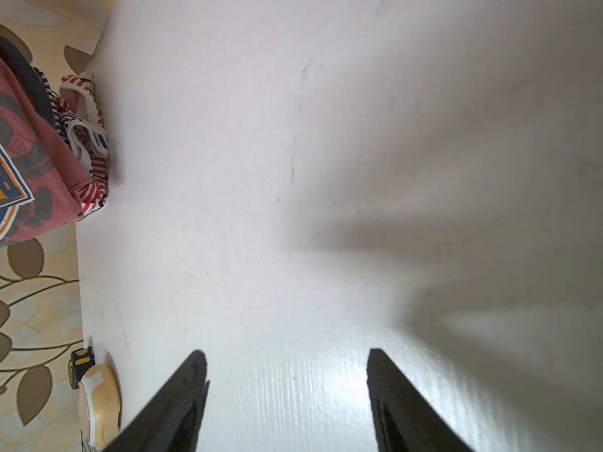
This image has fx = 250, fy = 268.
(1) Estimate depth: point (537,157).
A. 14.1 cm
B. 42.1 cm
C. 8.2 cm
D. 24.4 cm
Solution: C
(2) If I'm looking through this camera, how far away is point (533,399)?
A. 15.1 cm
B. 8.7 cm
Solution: B
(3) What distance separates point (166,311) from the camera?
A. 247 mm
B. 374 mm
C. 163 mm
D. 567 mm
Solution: A
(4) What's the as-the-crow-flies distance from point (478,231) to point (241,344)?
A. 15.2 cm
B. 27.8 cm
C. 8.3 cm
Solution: A
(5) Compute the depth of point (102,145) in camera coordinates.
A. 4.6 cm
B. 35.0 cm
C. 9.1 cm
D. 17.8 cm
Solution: B
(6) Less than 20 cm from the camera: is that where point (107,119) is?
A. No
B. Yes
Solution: A
